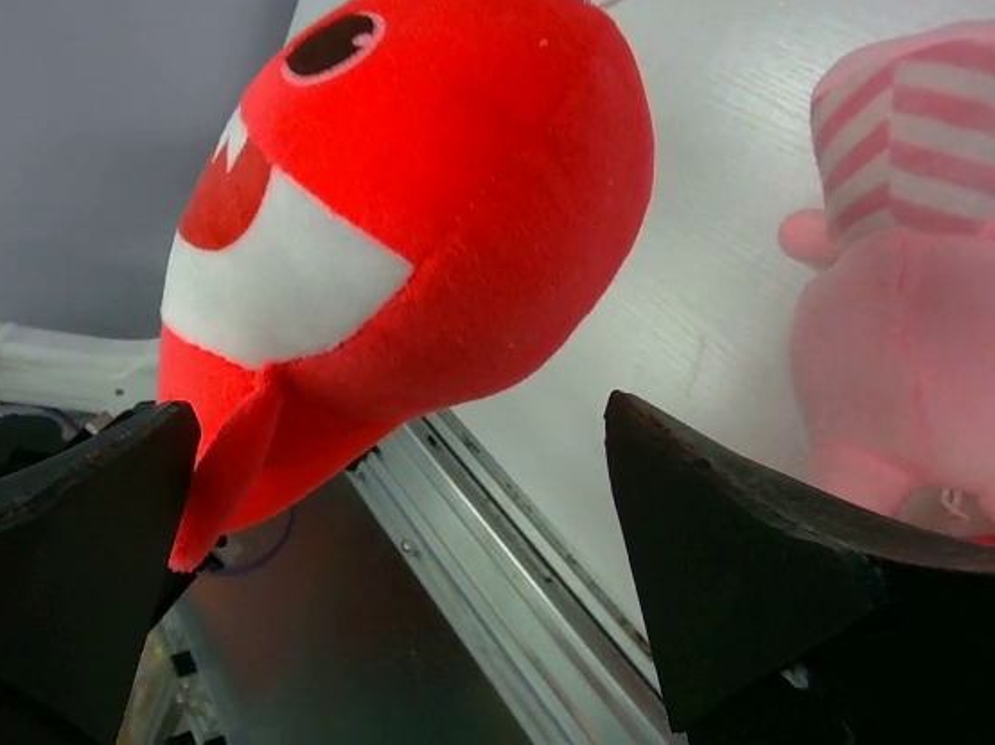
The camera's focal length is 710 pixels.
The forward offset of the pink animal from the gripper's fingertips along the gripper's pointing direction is 7.9 cm.
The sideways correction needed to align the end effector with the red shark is 0.5 cm right.
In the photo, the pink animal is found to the right of the gripper.
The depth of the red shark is 12.6 cm.
